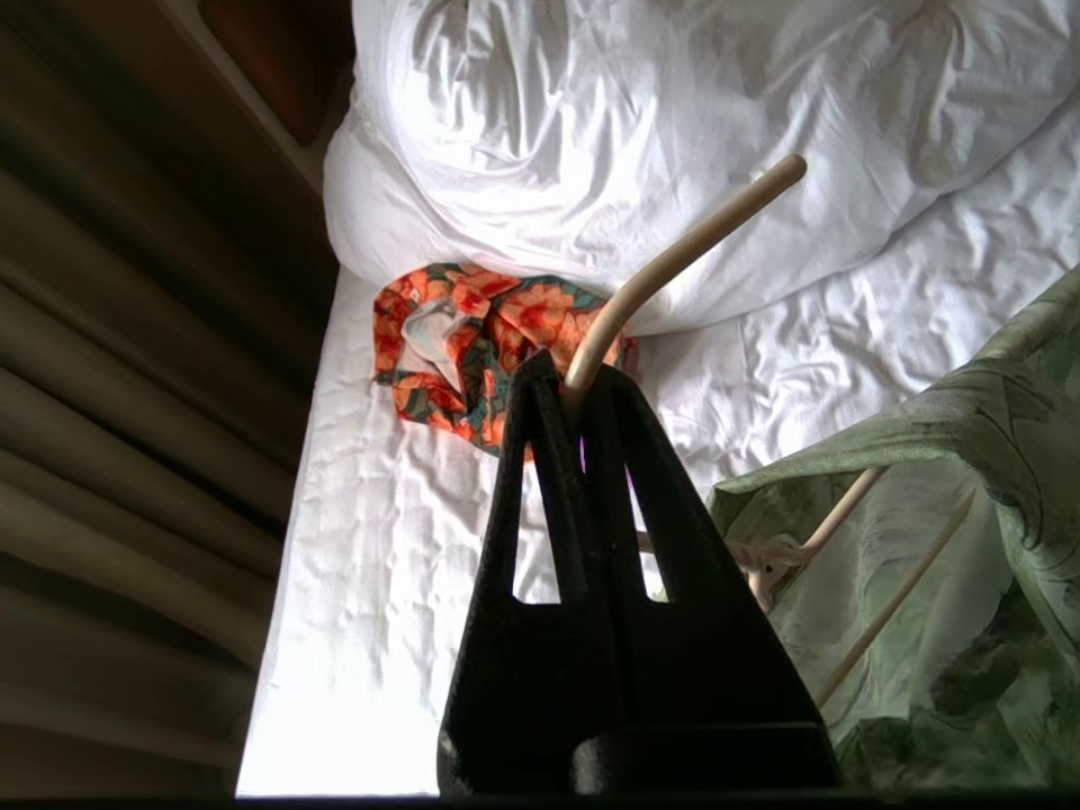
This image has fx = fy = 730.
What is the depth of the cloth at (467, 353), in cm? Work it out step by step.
Actual size ≈ 22.4 cm
Endpoints: (438, 427), (500, 275)
Size in the image = √((500 − 438)² + (427 − 275)²) = 164 px
Depth = focal length × actual size ÷ size in the image = 730 × 22.4 ÷ 164 = 99.7 cm
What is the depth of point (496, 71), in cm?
83.0
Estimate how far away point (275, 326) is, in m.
1.929
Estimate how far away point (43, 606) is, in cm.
142.1
